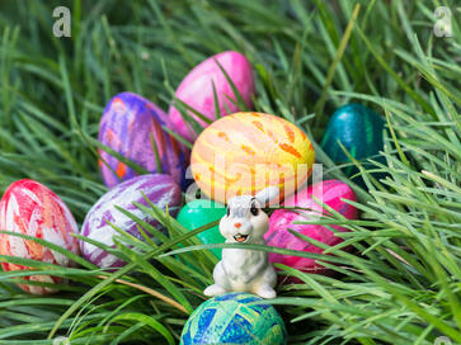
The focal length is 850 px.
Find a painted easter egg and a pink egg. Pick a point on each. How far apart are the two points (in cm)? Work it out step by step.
Painted easter egg: at (250, 156), depth ≈ 41.0 cm
Pink egg: at (37, 223), depth ≈ 41.1 cm
Difference in the image plane ≈ 10.9 cm
Depth difference = 41.1 − 41.0 = 0.1 cm
Distance = √(difference in the image plane² + depth difference²) = √(10.9² + 0.1²) = 10.9 cm
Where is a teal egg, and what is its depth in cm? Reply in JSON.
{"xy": [227, 331], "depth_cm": 35.8}
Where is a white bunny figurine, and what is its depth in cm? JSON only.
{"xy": [244, 259], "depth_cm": 37.9}
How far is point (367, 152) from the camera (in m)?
0.434
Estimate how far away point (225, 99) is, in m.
0.473
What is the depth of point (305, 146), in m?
0.414
